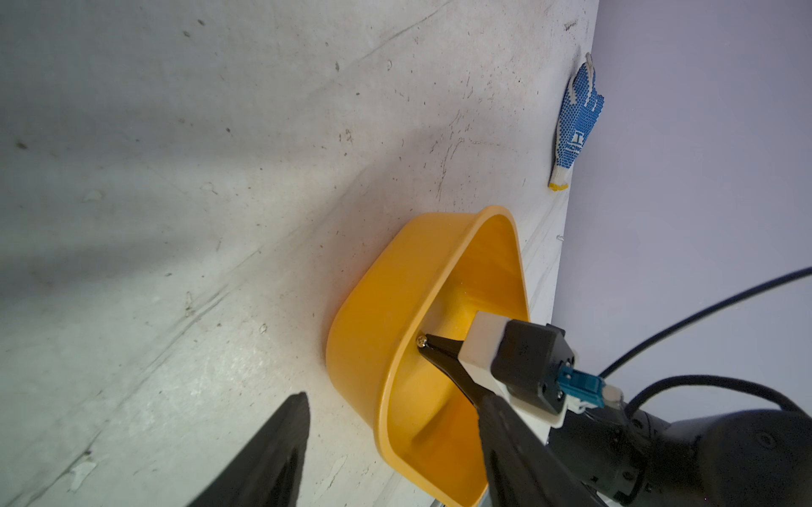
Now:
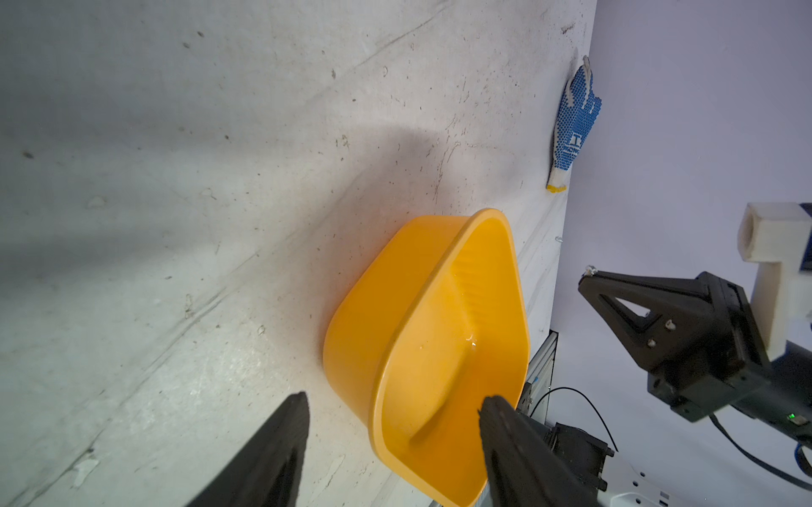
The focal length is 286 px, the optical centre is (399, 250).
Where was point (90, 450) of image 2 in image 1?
[88, 452]
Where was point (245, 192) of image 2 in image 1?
[247, 187]
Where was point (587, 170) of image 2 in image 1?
[589, 168]
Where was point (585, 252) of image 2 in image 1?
[586, 250]
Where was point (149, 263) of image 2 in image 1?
[149, 259]
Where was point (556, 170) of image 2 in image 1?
[558, 168]
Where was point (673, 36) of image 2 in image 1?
[676, 34]
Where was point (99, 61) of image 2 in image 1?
[95, 49]
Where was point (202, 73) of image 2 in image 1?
[203, 63]
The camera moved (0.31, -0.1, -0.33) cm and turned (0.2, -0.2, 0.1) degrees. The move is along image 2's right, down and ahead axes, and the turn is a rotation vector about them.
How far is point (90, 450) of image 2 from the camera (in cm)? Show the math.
Same point in image 1: (88, 452)
Lens distortion: small, but non-square pixels can throw off triangulation
Depth by eye ≈ 10.9 cm
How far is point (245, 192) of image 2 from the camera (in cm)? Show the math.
Same point in image 1: (247, 187)
Lens distortion: small
Corrected for the turn = (247, 187) rotated by (-0.2, 0.2, -0.1) degrees = (248, 188)
Parallax in y = 188 − 192 = -4 px, too small to triangulate
Depth by eye ≈ 13.4 cm
